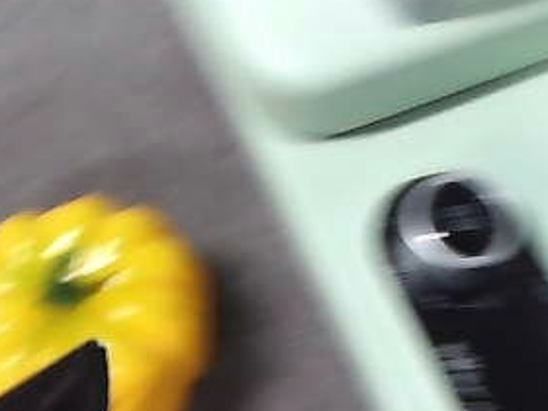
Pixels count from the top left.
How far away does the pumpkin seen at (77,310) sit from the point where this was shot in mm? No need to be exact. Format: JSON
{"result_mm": 279}
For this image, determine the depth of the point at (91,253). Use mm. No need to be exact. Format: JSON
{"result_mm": 289}
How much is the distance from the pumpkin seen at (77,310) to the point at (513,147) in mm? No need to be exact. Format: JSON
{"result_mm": 152}
